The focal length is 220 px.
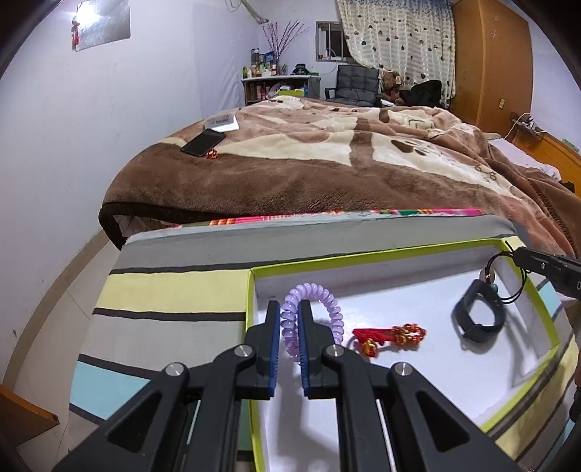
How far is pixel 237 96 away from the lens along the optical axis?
1868 millimetres

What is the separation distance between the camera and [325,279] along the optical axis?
167 millimetres

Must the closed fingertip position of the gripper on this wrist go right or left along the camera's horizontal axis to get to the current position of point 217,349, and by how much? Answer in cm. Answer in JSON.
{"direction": "left", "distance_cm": 5.0}

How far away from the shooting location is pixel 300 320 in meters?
0.10

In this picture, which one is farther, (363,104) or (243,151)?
(363,104)

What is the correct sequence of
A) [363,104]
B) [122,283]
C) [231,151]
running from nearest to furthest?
[122,283] < [231,151] < [363,104]

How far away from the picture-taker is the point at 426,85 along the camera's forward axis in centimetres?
146.9

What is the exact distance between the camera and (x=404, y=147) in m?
0.60

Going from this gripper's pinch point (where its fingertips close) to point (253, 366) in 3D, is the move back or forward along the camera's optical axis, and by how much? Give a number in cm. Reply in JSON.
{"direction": "back", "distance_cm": 5.9}

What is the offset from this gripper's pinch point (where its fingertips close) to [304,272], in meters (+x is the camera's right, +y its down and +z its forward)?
(0.012, -0.018, 0.031)

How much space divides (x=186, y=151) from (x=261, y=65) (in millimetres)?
2138

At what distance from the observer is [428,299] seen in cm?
16.4

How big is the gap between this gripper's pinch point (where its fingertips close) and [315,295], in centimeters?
1.9

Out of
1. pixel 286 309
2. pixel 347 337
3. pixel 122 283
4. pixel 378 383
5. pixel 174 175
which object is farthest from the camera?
pixel 174 175

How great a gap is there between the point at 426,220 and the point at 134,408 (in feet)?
1.02

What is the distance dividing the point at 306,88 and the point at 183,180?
1982 millimetres

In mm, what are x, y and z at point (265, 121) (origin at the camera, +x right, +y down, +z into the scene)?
(-83, -490, 755)

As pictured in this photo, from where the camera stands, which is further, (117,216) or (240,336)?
(117,216)

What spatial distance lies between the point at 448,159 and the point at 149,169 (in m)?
0.92

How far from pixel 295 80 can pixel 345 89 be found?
1.722 ft

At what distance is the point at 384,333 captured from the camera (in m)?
0.14

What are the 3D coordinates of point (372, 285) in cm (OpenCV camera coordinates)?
(7.1, 3.0, 17.7)

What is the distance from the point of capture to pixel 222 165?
1.678 feet

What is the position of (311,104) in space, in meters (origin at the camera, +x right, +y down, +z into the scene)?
(0.147, -0.885, 1.151)

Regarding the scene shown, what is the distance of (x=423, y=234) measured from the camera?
0.22 m

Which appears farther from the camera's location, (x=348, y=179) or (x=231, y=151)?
(x=231, y=151)

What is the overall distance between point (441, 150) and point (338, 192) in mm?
633
